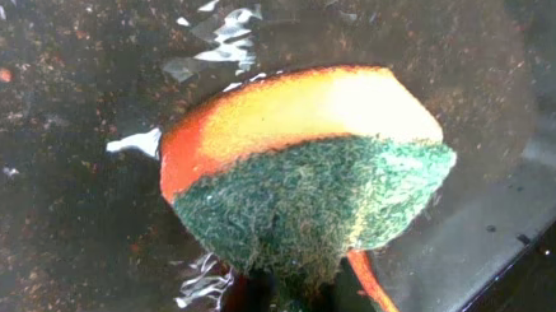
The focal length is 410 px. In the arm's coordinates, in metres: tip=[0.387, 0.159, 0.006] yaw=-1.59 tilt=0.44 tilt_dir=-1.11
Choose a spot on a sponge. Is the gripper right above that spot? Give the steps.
Sponge: at (309, 161)
Spot straight below the gripper: (276, 234)
Offset right in the image ≈ -0.001 m
Offset up in the image ≈ 0.028 m
Image right, in the arm's axes = (cos(yaw), sin(yaw)) = (cos(-1.59), sin(-1.59)) = (-0.019, -1.000)
Image up, in the arm's axes = (-sin(yaw), cos(yaw)) = (1.000, -0.019)
Move = offset right · image right + offset up · image up = -0.001 · (-0.019, -1.000) + 0.028 · (1.000, -0.019) = (0.028, 0.000) m
New position = tip + move = (0.387, 0.159) + (0.028, 0.000) = (0.415, 0.159) m
Length of the move = √(0.028² + 0.000²) = 0.028 m
Lined up (within 0.02 m)? 0.028 ≥ 0.02, so no
